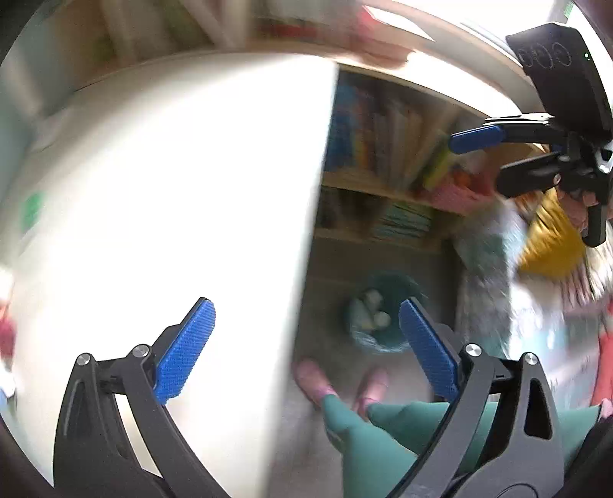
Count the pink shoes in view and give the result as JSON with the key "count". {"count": 2}
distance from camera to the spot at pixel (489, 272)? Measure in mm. 603 mm
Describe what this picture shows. A wide-angle view from a gripper with blue-padded fingers shows a white table beside a person's green-clad legs and pink footwear, with a bin on the floor, shelves of books, and another similar gripper at the upper right.
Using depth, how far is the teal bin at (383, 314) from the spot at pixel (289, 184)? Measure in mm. 733 mm
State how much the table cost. I can't tell the table's price from a photo.
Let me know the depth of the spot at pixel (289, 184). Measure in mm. 188 mm
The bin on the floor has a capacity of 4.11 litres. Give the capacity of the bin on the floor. The bin on the floor has a capacity of 4.11 litres.
